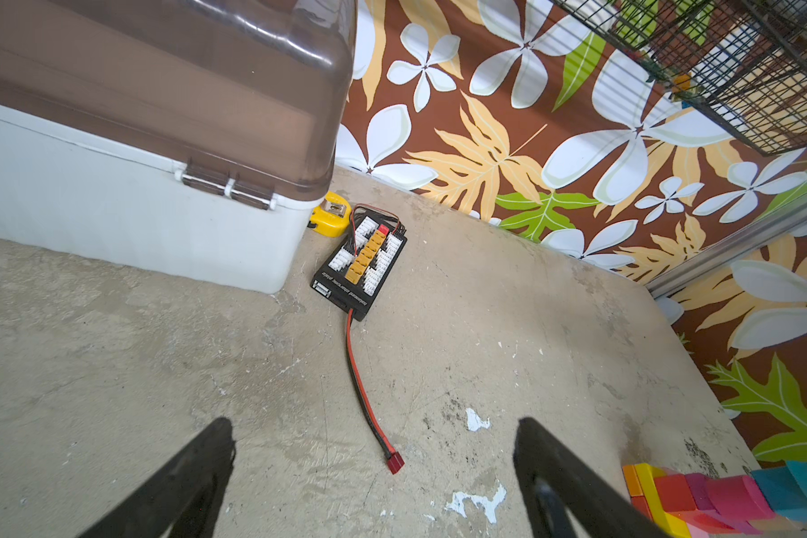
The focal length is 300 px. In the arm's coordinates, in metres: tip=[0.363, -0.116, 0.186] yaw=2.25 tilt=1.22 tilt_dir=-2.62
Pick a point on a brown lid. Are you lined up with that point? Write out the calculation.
Brown lid: pixel (213, 83)
Spot straight below the gripper: (274, 503)
Gap right in the image: about -0.090 m
Gap up in the image: about 0.141 m
Image right, in the arm's axes = (cos(yaw), sin(yaw)) = (cos(2.25), sin(2.25)) = (-0.628, 0.778)
Image up, in the arm's axes = (-sin(yaw), cos(yaw)) = (-0.778, -0.628)
Move = gap right * image right + gap up * image up = -0.090 * (-0.628, 0.778) + 0.141 * (-0.778, -0.628) = (-0.053, -0.159) m
New position = tip + move = (0.363, -0.116) + (-0.053, -0.159) = (0.310, -0.275) m
Length of the move = sqrt((-0.053)^2 + (-0.159)^2) = 0.168 m
Lined up (within 0.02 m)? 0.168 >= 0.02, so no
